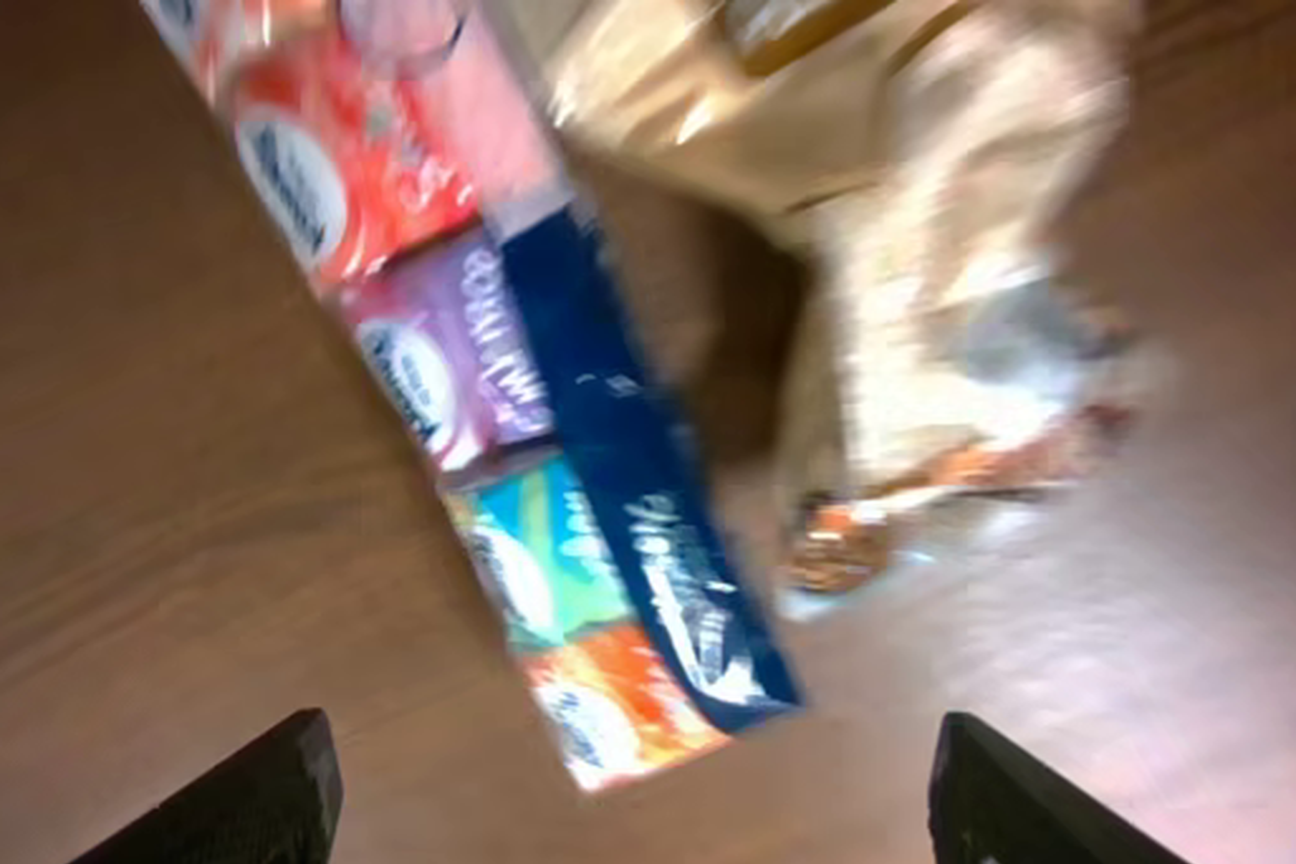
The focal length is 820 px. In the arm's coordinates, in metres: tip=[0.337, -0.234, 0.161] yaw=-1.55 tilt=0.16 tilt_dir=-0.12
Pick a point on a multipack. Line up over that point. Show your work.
Multipack: pixel (519, 481)
Where the gripper would land: (628, 469)
Gap right in the picture ≈ -0.028 m
Gap up in the picture ≈ -0.003 m
Picture right, in the arm's axes = (cos(yaw), sin(yaw)) = (cos(-1.55), sin(-1.55)) = (0.021, -1.000)
Picture up, in the arm's axes = (-sin(yaw), cos(yaw)) = (1.000, 0.021)
Move = gap right × picture right + gap up × picture up = -0.028 × (0.021, -1.000) + (-0.003) × (1.000, 0.021) = (-0.004, 0.028) m
Target = tip + move = (0.337, -0.234) + (-0.004, 0.028) = (0.333, -0.206) m
Length of the move = √((-0.004)² + 0.028²) = 0.028 m
Lined up already (within 0.02 m)? 0.028 ≥ 0.02, so no
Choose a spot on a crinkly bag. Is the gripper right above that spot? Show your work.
Crinkly bag: pixel (946, 279)
Where the gripper would land: (628, 469)
Gap right in the picture ≈ 0.087 m
Gap up in the picture ≈ 0.046 m
Picture right, in the arm's axes = (cos(yaw), sin(yaw)) = (cos(-1.55), sin(-1.55)) = (0.021, -1.000)
Picture up, in the arm's axes = (-sin(yaw), cos(yaw)) = (1.000, 0.021)
Move = gap right × picture right + gap up × picture up = 0.087 × (0.021, -1.000) + 0.046 × (1.000, 0.021) = (0.048, -0.086) m
Target = tip + move = (0.337, -0.234) + (0.048, -0.086) = (0.385, -0.320) m
Length of the move = √(0.048² + (-0.086)²) = 0.098 m
Lined up (within 0.02 m)? 0.098 ≥ 0.02, so no
